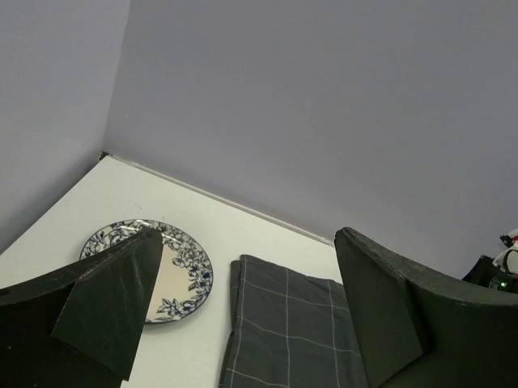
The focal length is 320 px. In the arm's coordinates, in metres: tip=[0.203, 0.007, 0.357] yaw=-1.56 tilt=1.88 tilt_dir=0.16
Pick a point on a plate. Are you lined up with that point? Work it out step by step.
Plate: at (186, 275)
Going straight down, the gripper lands: below the image
Offset right in the image ~ 0.016 m
Offset up in the image ~ 0.287 m
Image right, in the arm's axes = (cos(yaw), sin(yaw)) = (cos(-1.56), sin(-1.56)) = (0.011, -1.000)
Image up, in the arm's axes = (-sin(yaw), cos(yaw)) = (1.000, 0.011)
Move = offset right * image right + offset up * image up = 0.016 * (0.011, -1.000) + 0.287 * (1.000, 0.011) = (0.287, -0.013) m
Goal = tip + move = (0.203, 0.007) + (0.287, -0.013) = (0.490, -0.006) m
Length of the move = sqrt(0.287**2 + (-0.013)**2) = 0.287 m
Lined up (within 0.02 m)? 0.287 >= 0.02, so no
